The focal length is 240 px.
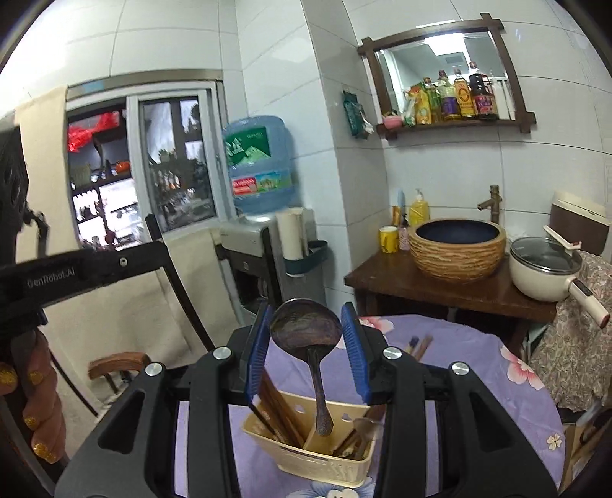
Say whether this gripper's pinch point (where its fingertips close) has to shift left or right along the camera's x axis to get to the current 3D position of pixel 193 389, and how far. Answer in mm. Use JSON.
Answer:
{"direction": "left", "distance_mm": 36}

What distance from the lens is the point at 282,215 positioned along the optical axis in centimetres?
79.4

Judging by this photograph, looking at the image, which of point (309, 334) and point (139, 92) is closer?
point (309, 334)

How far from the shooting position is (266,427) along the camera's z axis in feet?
0.727

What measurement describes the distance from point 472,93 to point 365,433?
3.554 ft

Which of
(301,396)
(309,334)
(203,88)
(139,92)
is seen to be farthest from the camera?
(203,88)

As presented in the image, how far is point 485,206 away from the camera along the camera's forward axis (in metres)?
0.718

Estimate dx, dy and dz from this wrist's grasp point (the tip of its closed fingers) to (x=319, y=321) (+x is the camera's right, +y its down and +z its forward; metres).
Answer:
(0.006, 0.002, -0.012)

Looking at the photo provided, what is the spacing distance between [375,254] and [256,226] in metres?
0.562

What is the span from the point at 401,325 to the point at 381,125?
0.894 meters

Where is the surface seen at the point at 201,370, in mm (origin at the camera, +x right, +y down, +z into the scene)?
(-36, 42, 68)

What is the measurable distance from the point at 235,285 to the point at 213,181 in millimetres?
517

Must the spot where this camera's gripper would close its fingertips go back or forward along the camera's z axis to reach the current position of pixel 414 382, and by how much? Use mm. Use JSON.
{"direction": "back", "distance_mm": 68}

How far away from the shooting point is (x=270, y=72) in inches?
34.53

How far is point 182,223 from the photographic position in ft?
3.236

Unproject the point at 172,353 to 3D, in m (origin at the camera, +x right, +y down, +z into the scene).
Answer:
(-0.622, 0.494, 0.893)

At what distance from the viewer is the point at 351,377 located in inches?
16.70

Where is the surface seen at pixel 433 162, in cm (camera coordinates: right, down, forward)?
(59.5, -39.2, 92.4)

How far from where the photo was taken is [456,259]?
1.983 feet

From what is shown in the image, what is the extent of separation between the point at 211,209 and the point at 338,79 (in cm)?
83.7

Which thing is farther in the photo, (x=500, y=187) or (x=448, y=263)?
(x=500, y=187)

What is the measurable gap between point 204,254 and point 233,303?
0.299m

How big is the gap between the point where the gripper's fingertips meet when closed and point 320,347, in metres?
0.022

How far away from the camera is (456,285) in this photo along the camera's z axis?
0.652 metres

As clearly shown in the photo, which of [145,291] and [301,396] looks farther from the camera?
[145,291]

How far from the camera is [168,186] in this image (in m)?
0.939

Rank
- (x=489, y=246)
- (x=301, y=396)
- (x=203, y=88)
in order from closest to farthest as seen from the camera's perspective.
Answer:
(x=301, y=396)
(x=489, y=246)
(x=203, y=88)
